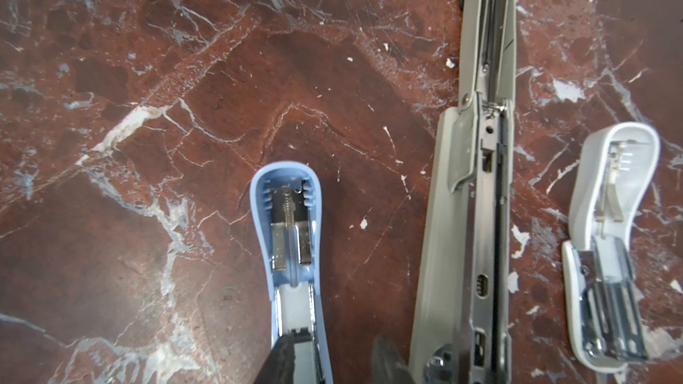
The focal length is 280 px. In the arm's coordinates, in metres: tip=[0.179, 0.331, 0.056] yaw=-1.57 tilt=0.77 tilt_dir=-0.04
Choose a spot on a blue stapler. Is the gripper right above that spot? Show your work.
Blue stapler: pixel (290, 246)
Spot straight below the gripper: (323, 331)
Gap right in the picture: about -0.015 m
Gap up in the picture: about 0.034 m
Picture right, in the arm's axes = (cos(yaw), sin(yaw)) = (cos(-1.57), sin(-1.57)) = (0.001, -1.000)
Picture up, in the arm's axes = (-sin(yaw), cos(yaw)) = (1.000, 0.001)
Move = gap right * picture right + gap up * picture up = -0.015 * (0.001, -1.000) + 0.034 * (1.000, 0.001) = (0.034, 0.015) m
Goal = tip + move = (0.179, 0.331) + (0.034, 0.015) = (0.213, 0.346) m
Length of the move = sqrt(0.034^2 + 0.015^2) = 0.037 m
Lined up (within 0.02 m)? 0.037 >= 0.02, so no
